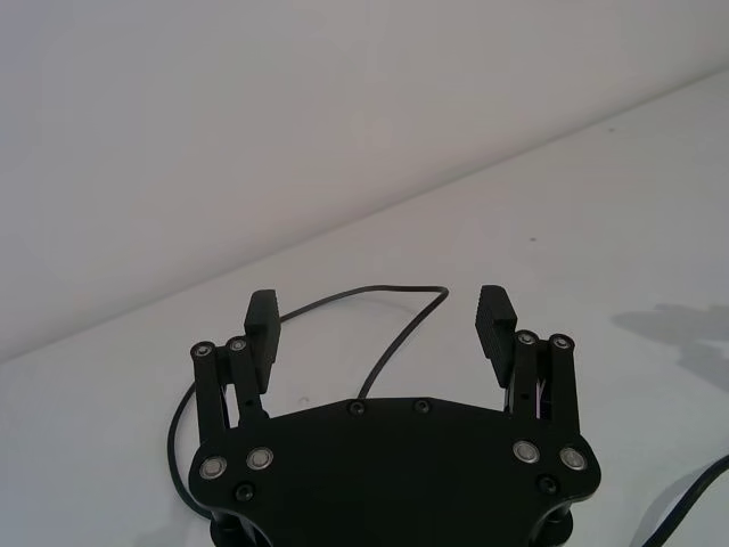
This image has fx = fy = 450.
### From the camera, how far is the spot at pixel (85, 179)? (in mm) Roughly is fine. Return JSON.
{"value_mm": 402}

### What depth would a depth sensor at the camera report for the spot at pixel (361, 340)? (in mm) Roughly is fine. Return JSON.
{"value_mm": 411}

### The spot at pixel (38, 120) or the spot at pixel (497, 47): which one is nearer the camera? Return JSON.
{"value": "spot at pixel (38, 120)"}

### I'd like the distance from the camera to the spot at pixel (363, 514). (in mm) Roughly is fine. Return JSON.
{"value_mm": 96}

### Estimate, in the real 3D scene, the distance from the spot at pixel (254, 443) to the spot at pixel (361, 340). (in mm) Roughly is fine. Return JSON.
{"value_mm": 301}

